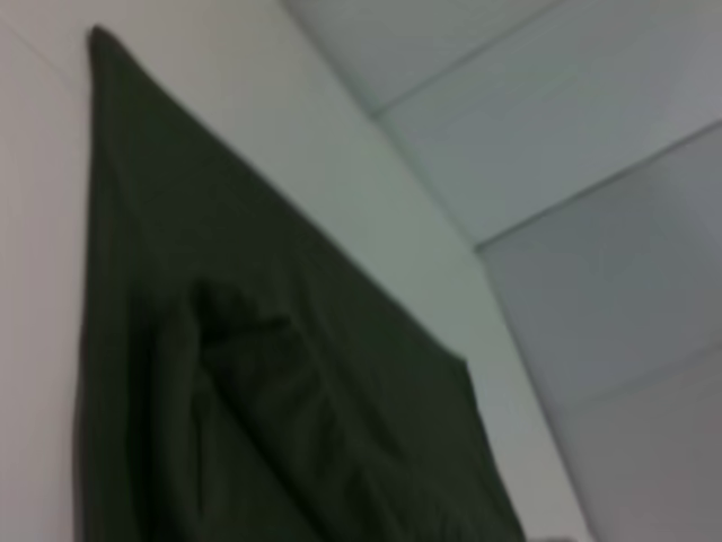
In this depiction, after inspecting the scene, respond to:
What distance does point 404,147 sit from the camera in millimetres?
1135

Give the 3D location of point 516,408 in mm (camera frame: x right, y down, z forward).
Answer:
(219, 179, 930)

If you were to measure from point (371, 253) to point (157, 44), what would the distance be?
0.970 feet

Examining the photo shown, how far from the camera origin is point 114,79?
0.400 metres

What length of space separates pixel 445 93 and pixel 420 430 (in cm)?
68.1

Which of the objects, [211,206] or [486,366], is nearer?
[211,206]

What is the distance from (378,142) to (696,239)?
515mm

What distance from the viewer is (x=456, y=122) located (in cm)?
111.6

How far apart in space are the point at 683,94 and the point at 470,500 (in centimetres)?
84.5

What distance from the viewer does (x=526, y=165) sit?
1.183 metres

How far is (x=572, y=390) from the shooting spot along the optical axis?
1063 millimetres

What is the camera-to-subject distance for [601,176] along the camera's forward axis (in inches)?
47.78

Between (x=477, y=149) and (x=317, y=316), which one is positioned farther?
(x=477, y=149)

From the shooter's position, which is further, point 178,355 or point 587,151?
point 587,151

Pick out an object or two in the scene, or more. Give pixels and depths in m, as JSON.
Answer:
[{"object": "shirt", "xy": [225, 373], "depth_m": 0.338}]

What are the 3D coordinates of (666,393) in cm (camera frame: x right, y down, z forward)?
(44.2, 16.7, 98.1)

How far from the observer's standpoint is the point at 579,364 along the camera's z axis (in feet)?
3.538

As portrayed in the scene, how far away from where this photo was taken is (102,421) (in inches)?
10.01
